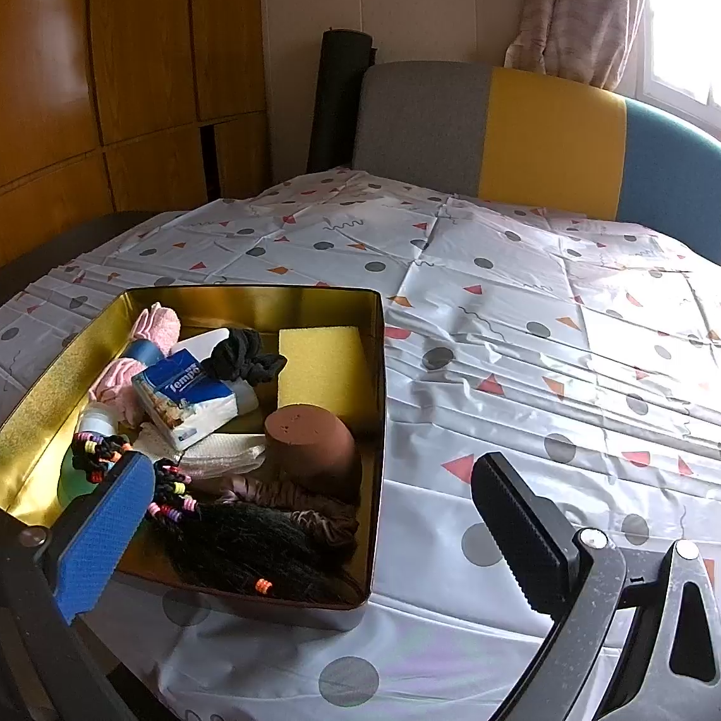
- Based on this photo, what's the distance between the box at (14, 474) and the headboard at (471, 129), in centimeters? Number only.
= 110.6
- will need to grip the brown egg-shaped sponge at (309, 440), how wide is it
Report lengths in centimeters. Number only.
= 6.0
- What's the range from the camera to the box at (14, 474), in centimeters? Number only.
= 23.1
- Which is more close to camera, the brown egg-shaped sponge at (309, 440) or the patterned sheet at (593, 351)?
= brown egg-shaped sponge
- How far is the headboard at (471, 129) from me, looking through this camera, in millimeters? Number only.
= 841
